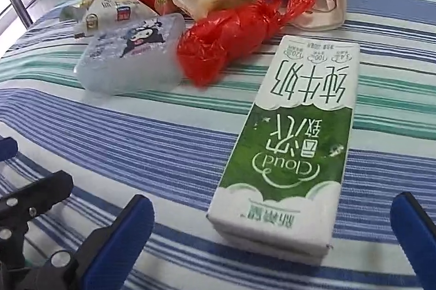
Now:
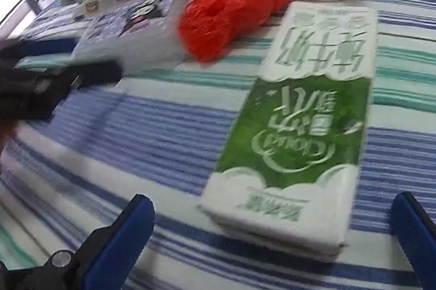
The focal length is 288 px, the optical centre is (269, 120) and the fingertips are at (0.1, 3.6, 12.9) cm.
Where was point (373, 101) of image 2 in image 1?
[354, 126]
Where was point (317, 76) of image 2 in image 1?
[306, 106]
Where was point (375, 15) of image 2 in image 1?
[357, 49]
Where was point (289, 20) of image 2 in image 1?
[281, 53]
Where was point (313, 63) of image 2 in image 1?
[302, 94]
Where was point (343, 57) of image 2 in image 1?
[328, 89]
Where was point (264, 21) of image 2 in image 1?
[257, 49]
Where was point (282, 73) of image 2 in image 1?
[276, 102]
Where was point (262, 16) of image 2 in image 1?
[254, 45]
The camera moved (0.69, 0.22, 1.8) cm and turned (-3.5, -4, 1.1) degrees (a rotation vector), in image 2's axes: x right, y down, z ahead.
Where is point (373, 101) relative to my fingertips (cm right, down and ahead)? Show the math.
Same point in image 1: (354, 126)
Lens distortion: small
With the camera's turn undone = (354, 126) rotated by (3.5, 4, -1.1) degrees = (376, 106)
Shift in y = 106 − 101 = 5 px, too small to triangulate
Estimated depth ≈ 14.8 cm
Right of the camera ≈ 5.6 cm
Down from the camera ≈ -1.0 cm
From the fingertips = (right, down, depth) − fingertips = (5.6, -1.0, 14.8) − (0.1, 3.6, 12.9) = (5.5, -4.6, 1.9) cm
Would the fingertips close on that exact spot? no
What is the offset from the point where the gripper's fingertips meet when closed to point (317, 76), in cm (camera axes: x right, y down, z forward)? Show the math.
Same point in image 1: (306, 106)
Lens distortion: small
With the camera's turn undone = (306, 106) rotated by (3.5, 4, -1.1) degrees = (326, 87)
Shift in y = 87 − 76 = 11 px
Pixels from centre = 87 − 120 = -33 px
Depth = (focal length × move down − pixels from centre × move ahead) / shift = (288 × 0.22 − (-33) × 1.8) / 11 = (63.36 − (-59.4)) / 11 = 122.76 / 11 = 11.2 cm
Right of the camera = (x − centre x) × depth / focal length = (317 − 269) × 11.2 / 288 = 1.9 cm
Down from the camera = (y − centre y) × depth / focal length = (76 − 120) × 11.2 / 288 = -1.7 cm
From the fingertips = (right, down, depth) − fingertips = (1.9, -1.7, 11.2) − (0.1, 3.6, 12.9) = (1.8, -5.3, -1.7) cm
Would the fingertips close on that exact spot? no
